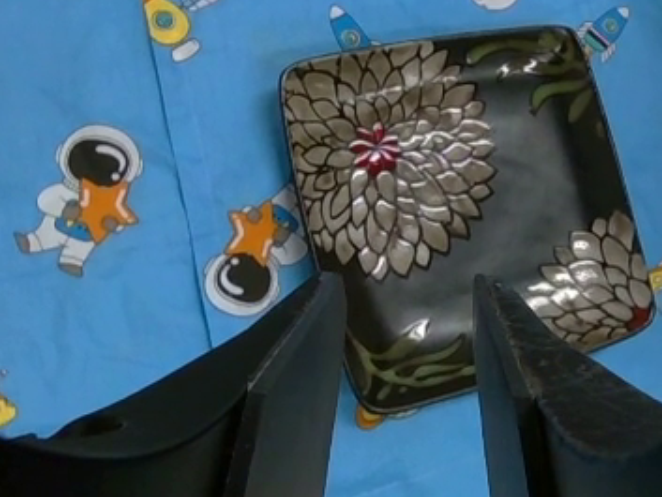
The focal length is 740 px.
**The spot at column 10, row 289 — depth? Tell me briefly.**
About 15 in from the camera.

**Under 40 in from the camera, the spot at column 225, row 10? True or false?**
True

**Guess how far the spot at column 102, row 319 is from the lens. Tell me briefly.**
The camera is 15 in from the spot at column 102, row 319.

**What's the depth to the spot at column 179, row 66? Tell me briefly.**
Looks like 16 in.

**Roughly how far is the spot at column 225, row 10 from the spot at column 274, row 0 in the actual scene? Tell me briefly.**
Estimated: 1 in.

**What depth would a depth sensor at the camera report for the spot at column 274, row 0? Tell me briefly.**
The spot at column 274, row 0 sits about 16 in away.

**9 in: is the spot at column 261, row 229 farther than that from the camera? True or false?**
True

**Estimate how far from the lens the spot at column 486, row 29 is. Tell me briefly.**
17 in or so.

